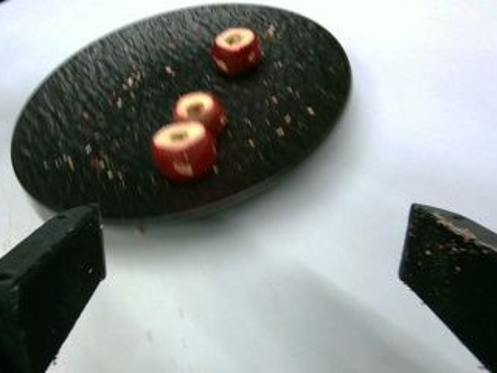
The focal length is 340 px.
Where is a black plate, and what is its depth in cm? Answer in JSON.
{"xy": [97, 109], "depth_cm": 22.9}
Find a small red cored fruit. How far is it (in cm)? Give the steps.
Pixel: (184, 153)
Edges: (152, 151), (215, 151)
Span in pixels = 215 − 152 = 63 px
True span ≈ 3.0 cm
Depth = focal length × true span / span in pixels = 340 × 3.0 / 63 = 16.2 cm
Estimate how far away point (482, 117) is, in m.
0.180
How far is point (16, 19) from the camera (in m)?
0.393
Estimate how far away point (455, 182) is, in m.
0.159
